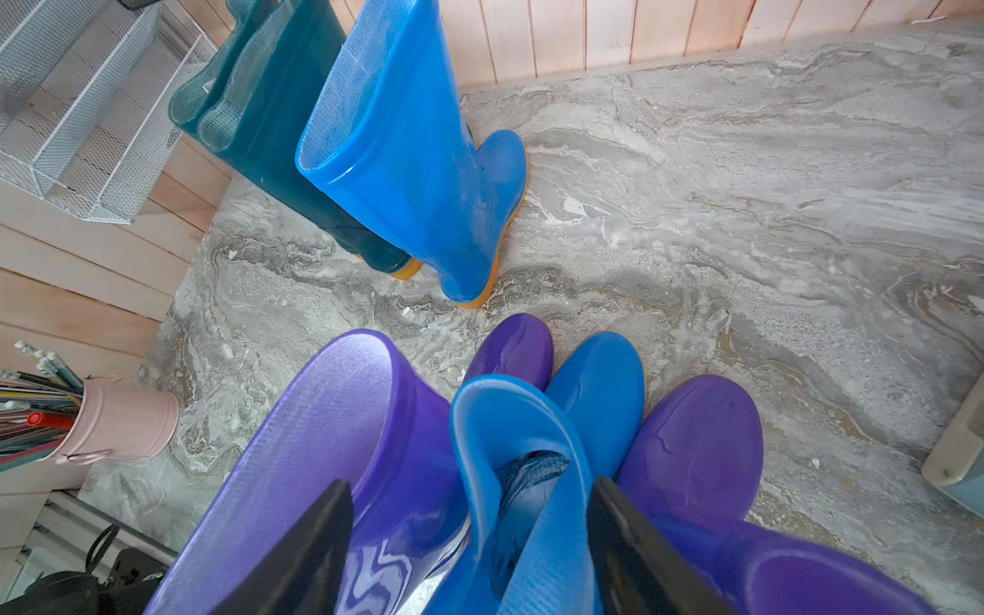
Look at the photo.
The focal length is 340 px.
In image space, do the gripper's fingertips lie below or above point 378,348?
below

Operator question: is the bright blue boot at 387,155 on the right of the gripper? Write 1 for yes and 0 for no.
0

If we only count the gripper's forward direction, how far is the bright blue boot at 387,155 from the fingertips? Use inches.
6.7 inches

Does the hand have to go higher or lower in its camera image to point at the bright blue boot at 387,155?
up

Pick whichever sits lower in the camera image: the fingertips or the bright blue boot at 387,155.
the fingertips

